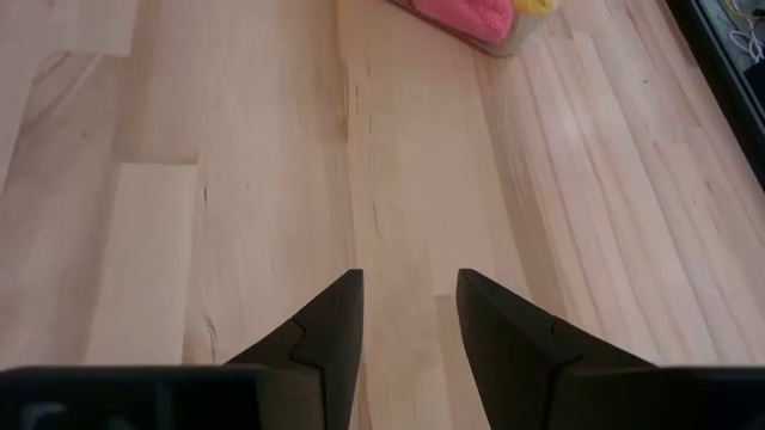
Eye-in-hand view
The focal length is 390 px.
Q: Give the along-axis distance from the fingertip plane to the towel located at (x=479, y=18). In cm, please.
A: 24.9 cm
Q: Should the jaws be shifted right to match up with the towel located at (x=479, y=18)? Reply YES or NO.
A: YES
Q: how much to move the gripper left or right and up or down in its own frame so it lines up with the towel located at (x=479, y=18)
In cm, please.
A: 6.9 cm to the right; 9.6 cm up
